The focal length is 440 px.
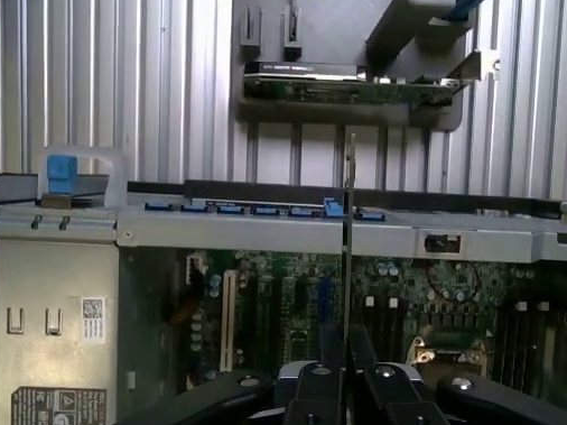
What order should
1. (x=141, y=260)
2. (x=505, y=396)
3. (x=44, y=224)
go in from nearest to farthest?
1. (x=505, y=396)
2. (x=44, y=224)
3. (x=141, y=260)

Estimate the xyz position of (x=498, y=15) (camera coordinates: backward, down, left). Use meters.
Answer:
(-0.392, -0.182, -0.197)

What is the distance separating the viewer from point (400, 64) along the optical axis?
386mm

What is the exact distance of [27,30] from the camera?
0.390m

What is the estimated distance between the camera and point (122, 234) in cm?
23.3

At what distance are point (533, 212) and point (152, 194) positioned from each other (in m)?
0.337

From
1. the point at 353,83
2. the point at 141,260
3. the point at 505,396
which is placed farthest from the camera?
the point at 353,83

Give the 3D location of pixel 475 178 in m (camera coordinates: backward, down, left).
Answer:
(-0.401, -0.031, -0.179)

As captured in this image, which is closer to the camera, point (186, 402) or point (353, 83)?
point (186, 402)

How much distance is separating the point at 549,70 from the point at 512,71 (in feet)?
0.118

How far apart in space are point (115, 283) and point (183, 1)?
0.881ft

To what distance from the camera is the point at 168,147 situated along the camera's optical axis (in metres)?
0.398

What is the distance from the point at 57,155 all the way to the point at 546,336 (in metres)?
0.418

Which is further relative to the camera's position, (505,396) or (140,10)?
(140,10)

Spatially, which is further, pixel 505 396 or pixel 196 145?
pixel 196 145

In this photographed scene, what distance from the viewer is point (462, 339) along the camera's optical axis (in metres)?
0.392

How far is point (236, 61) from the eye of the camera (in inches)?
15.33

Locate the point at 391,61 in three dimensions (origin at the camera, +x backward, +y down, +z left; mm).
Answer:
(-385, -134, -96)

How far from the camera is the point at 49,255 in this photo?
0.236 m

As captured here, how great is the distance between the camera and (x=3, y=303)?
0.781 feet

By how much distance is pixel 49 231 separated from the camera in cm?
23.3

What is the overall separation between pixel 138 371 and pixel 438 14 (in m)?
0.289

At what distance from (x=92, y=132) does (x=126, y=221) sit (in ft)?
0.655
